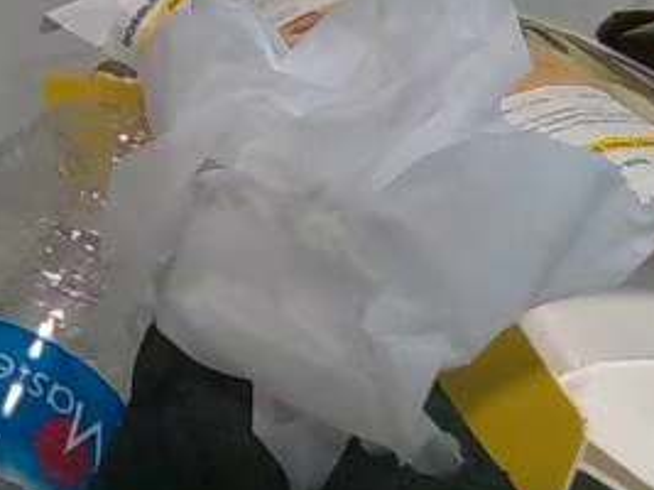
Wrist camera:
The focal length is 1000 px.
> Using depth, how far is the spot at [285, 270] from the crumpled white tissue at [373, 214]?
0.008 m.
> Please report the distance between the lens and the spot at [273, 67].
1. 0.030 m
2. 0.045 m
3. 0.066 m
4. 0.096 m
4
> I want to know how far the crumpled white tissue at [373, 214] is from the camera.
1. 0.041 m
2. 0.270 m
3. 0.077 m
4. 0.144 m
3
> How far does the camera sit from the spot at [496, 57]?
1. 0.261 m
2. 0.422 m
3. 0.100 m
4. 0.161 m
3
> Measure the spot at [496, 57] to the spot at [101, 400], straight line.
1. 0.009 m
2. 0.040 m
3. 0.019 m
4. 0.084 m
4
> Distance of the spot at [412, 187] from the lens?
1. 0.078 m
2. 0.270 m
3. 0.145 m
1
